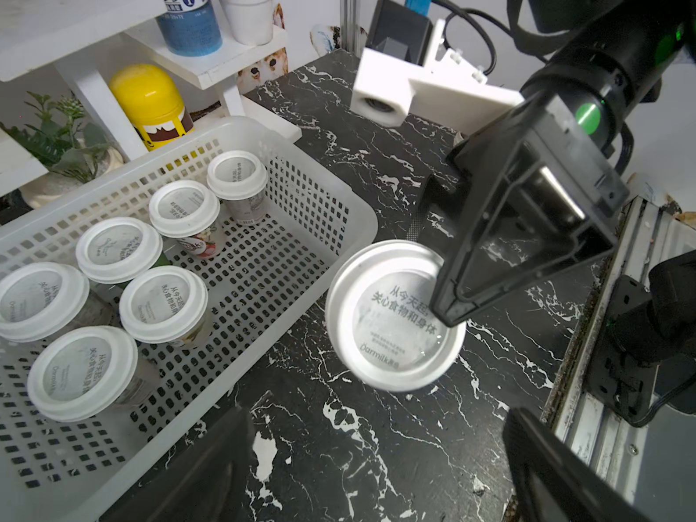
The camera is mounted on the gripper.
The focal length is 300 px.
Operator: Robot, how far forward along the tool axis is the yogurt cup at (90, 374) from your fingertips?
Robot: Approx. 11.6 centimeters
Operator: How far do I need to slide sideways to line up with the basket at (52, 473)?
Robot: Left 23.4 centimeters
Operator: Need the vertical delta between the gripper's pointing axis and the basket in tool coordinates.
Robot: Down 13.6 centimeters
Operator: Which side would I find the yogurt cup at (90, 374) on relative to my fingers, left or right?
Robot: Left
